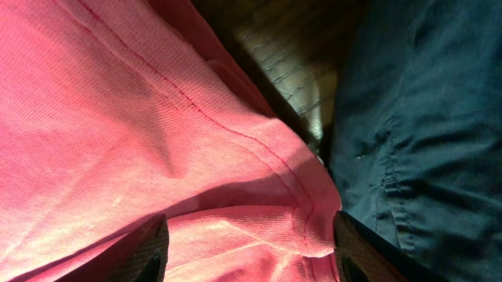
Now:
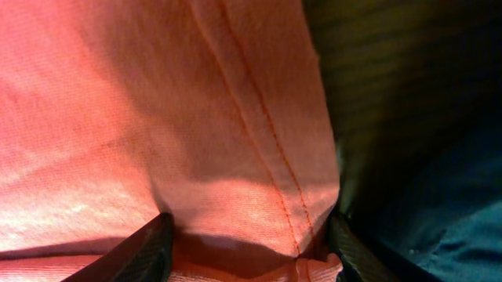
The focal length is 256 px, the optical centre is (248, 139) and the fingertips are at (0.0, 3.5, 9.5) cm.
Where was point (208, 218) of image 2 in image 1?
[200, 181]
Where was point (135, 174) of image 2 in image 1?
[138, 161]
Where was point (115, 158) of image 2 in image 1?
[121, 156]
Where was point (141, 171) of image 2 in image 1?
[142, 159]
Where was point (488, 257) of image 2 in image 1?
[433, 142]
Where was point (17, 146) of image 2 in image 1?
[62, 169]
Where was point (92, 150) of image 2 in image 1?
[105, 155]
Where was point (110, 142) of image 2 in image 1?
[113, 146]
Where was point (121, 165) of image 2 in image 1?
[127, 159]
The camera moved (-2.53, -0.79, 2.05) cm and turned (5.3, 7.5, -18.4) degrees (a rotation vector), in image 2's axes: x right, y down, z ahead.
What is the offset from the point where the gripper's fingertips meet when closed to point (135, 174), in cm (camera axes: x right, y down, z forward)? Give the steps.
In image 1: (138, 161)
Lens distortion: small
With the camera's turn undone = (138, 161) rotated by (-5.3, -7.5, 18.4) degrees = (90, 143)
Parallax in x = 90 - 135 = -45 px
Pixels from centre = 90 - 248 = -158 px
Depth = (focal length · move right - pixels from centre · move ahead) / parallax = (256 · (-2.53) - (-158) · 2.05) / (-45) = (-647.68 - (-323.9)) / (-45) = -323.78 / (-45) = 7.2 cm
Right of the camera = (x - centre x) · depth / focal length = (135 - 248) · 7.2 / 256 = -3.2 cm
Down from the camera = (y - centre y) · depth / focal length = (174 - 139) · 7.2 / 256 = 1.0 cm
From the fingertips = (right, down, depth) - fingertips = (-3.2, 1.0, 7.2) - (0.0, 3.5, 9.5) = (-3.2, -2.5, -2.3) cm
Between the fingers? no
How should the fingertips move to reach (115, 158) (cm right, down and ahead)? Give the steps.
In image 1: (121, 156)
Lens distortion: small
With the camera's turn undone = (121, 156) rotated by (-5.3, -7.5, 18.4) degrees = (73, 132)
Parallax in x = 73 - 115 = -42 px
Pixels from centre = 73 - 248 = -175 px
Depth = (focal length · move right - pixels from centre · move ahead) / parallax = (256 · (-2.53) - (-175) · 2.05) / (-42) = (-647.68 - (-358.75)) / (-42) = -288.93 / (-42) = 6.9 cm
Right of the camera = (x - centre x) · depth / focal length = (115 - 248) · 6.9 / 256 = -3.6 cm
Down from the camera = (y - centre y) · depth / focal length = (158 - 139) · 6.9 / 256 = 0.5 cm
From the fingertips = (right, down, depth) - fingertips = (-3.6, 0.5, 6.9) - (0.0, 3.5, 9.5) = (-3.6, -3.0, -2.6) cm
Between the fingers? no
